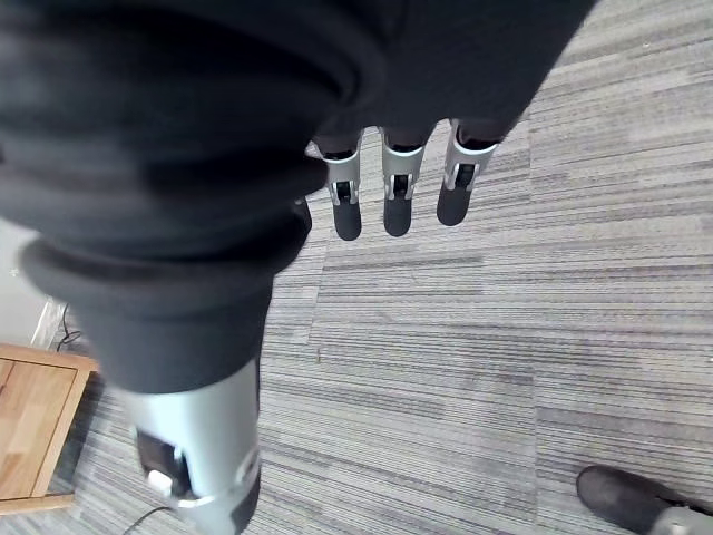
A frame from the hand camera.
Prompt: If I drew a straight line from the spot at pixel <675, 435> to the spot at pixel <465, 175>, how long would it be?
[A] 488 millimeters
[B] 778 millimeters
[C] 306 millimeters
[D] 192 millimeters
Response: [A]

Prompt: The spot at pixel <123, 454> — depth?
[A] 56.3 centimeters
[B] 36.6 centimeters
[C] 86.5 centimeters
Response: [C]

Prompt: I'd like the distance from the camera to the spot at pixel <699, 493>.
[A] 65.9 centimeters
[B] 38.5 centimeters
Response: [B]

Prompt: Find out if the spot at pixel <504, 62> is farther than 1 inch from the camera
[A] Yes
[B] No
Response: [A]

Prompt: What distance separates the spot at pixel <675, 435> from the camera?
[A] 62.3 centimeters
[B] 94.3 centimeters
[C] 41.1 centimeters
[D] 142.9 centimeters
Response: [C]

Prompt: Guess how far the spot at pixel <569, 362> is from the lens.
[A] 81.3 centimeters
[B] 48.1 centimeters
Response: [B]

